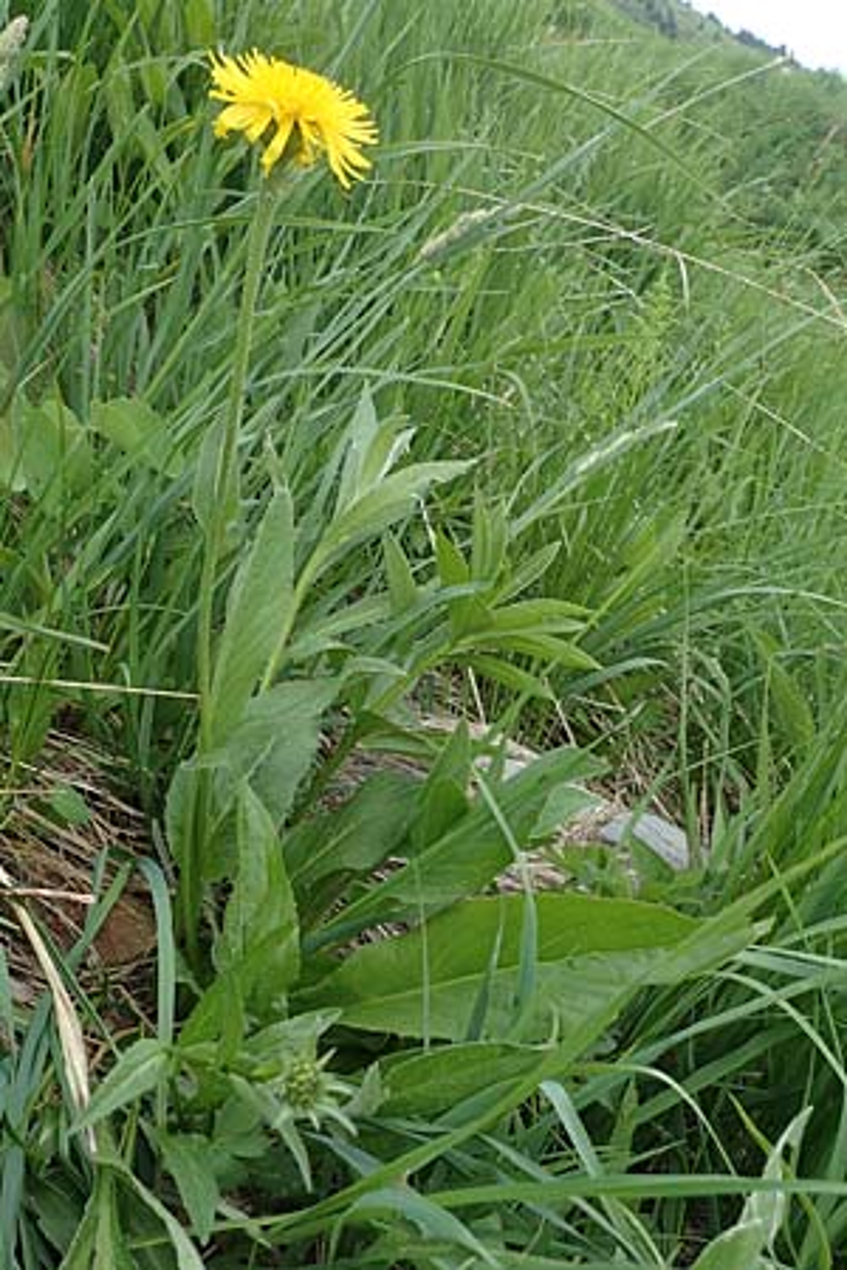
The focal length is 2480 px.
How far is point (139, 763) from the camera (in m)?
0.85
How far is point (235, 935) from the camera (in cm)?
74.9
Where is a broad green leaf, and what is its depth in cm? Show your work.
Position in the image: (560, 972)
Opposite edges: (306, 1000), (746, 932)
Size in pixels = √((746 - 306)² + (1000 - 932)²) = 445 px
Actual size ≈ 13.9 cm
Distance = focal length · actual size / size in pixels = 2480 · 13.9 / 445 = 77.5 cm
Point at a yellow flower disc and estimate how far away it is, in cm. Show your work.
Position in the image: (292, 114)
Opposite edges: (213, 71), (368, 162)
Size in pixels = √((368 - 213)² + (162 - 71)²) = 180 px
Actual size ≈ 5.4 cm
Distance = focal length · actual size / size in pixels = 2480 · 5.4 / 180 = 74.4 cm
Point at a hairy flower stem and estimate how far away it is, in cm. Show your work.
Position in the image: (210, 563)
Opposite edges: (193, 963), (266, 184)
Size in pixels = √((266 - 193)² + (963 - 184)²) = 782 px
Actual size ≈ 24.3 cm
Distance = focal length · actual size / size in pixels = 2480 · 24.3 / 782 = 77.1 cm
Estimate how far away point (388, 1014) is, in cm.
77.4
